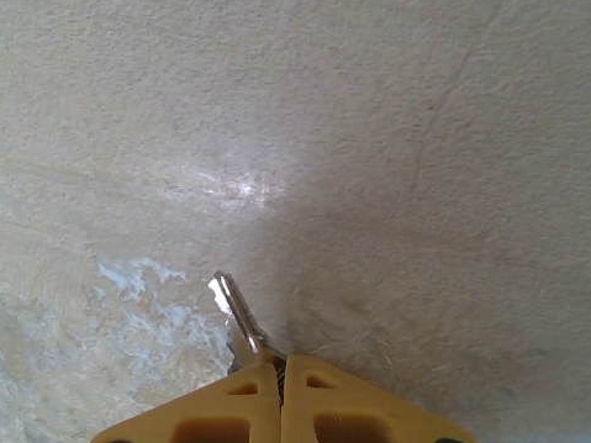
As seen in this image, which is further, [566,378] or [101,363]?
[101,363]

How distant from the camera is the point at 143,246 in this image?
89 mm

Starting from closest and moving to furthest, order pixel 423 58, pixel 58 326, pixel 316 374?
pixel 423 58, pixel 316 374, pixel 58 326

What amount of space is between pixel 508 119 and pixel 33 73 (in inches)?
2.92

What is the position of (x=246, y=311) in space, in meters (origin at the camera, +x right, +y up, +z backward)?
(-0.009, -0.017, -0.090)

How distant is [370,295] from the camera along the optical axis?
0.262ft

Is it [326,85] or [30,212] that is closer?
[326,85]

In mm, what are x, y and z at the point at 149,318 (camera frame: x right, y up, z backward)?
(-30, -20, -98)

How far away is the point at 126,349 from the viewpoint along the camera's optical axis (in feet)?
0.346

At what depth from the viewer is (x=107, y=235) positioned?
0.298 feet

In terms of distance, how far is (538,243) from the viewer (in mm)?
68

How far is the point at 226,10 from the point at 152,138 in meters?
0.025

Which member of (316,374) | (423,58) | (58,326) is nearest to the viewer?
(423,58)

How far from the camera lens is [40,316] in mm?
109

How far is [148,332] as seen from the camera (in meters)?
0.101

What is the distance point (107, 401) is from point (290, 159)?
8.3cm

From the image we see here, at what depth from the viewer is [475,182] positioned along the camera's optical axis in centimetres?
6.6

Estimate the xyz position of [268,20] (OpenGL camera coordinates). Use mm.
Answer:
(-4, 27, -64)

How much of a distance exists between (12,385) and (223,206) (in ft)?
0.301

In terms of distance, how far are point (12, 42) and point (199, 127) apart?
0.035m

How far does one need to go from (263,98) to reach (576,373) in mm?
64

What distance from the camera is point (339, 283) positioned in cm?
8.1

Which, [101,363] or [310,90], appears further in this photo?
[101,363]
